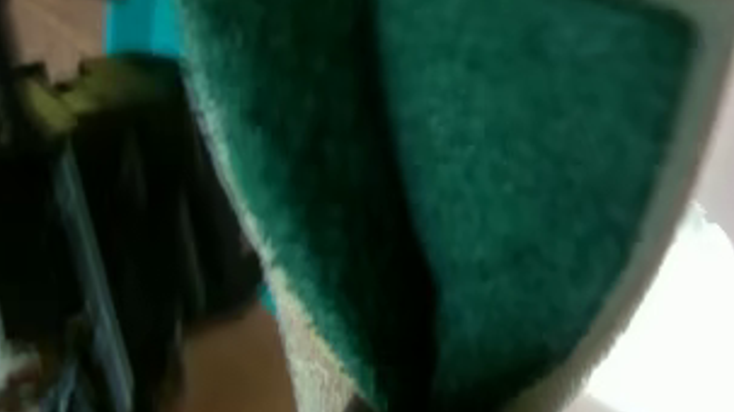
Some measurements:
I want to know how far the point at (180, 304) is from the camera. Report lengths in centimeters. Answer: 19.0
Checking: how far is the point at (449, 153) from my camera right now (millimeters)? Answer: 85
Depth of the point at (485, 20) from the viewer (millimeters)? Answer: 83
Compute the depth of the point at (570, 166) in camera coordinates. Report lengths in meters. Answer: 0.081
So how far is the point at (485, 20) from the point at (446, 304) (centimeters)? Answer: 3.1
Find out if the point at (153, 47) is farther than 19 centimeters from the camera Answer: Yes
